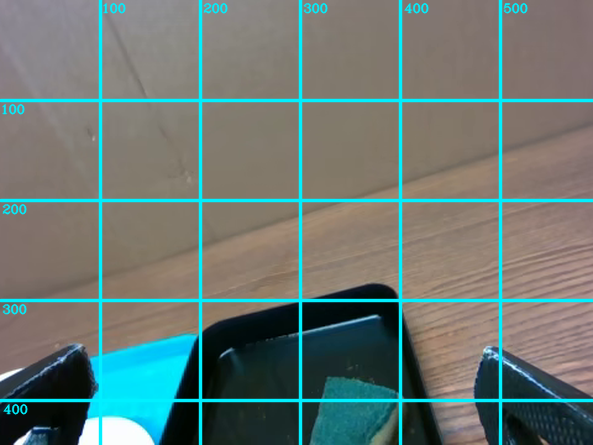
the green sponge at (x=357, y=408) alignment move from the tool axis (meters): right 0.049, down 0.151
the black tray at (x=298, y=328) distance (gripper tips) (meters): 0.290
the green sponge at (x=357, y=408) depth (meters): 0.264
